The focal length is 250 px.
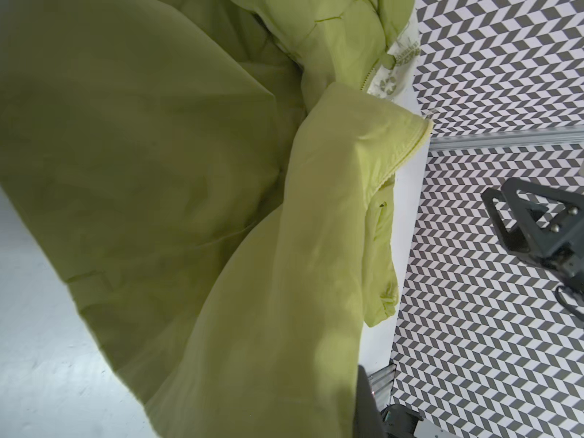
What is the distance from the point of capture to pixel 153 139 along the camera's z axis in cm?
20.9

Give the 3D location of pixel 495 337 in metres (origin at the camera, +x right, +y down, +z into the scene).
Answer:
(0.649, 0.353, 0.653)

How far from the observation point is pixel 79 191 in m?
0.190

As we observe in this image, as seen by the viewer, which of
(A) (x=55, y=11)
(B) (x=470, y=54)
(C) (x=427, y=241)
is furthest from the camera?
(C) (x=427, y=241)

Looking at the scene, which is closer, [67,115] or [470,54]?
[67,115]

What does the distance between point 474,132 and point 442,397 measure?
87.7cm

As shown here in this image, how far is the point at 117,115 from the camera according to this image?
19.4cm

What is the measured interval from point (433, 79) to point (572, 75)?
316mm

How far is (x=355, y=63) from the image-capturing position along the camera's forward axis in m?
0.291

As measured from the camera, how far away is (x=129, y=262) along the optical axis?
20.9 centimetres

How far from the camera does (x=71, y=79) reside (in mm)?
180

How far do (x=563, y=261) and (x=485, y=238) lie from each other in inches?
24.97

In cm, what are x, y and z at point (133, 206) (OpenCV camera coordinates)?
(-11.4, -0.7, 20.8)

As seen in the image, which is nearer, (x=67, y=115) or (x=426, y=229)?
(x=67, y=115)

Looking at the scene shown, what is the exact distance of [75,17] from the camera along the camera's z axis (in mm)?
179

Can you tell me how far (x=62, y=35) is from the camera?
0.177m

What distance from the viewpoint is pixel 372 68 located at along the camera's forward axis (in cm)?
33.9

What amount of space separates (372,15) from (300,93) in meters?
0.124

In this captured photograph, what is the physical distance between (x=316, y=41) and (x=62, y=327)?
29.5cm

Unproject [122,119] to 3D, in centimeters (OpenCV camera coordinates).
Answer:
(-11.1, -6.2, 19.6)

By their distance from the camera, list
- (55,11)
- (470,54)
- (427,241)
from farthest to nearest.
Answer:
(427,241)
(470,54)
(55,11)

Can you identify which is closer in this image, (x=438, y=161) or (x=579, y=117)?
(x=579, y=117)

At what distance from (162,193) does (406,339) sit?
0.950m
